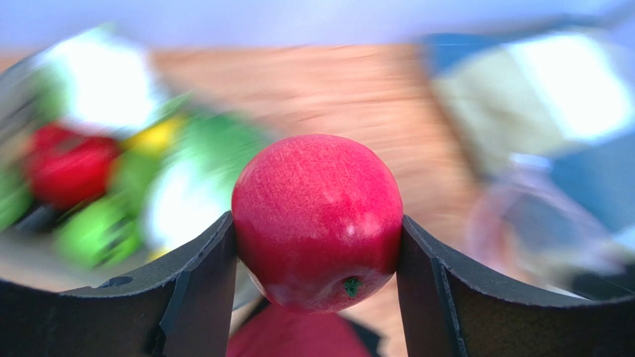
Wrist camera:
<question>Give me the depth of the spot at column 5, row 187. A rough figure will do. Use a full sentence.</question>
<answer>From the lens, the spot at column 5, row 187 is about 0.31 m away.</answer>
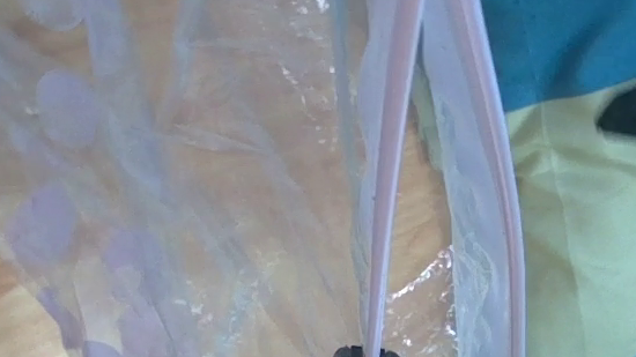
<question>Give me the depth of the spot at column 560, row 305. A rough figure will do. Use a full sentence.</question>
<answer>From the lens, the spot at column 560, row 305 is about 0.48 m away.</answer>
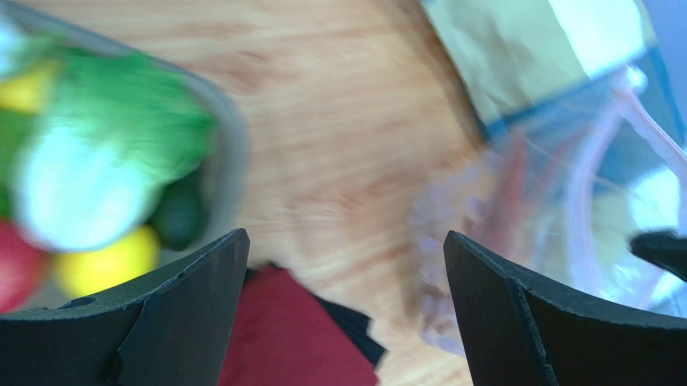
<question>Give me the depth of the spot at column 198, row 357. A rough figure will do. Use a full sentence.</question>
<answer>From the lens, the spot at column 198, row 357 is about 0.10 m away.</answer>
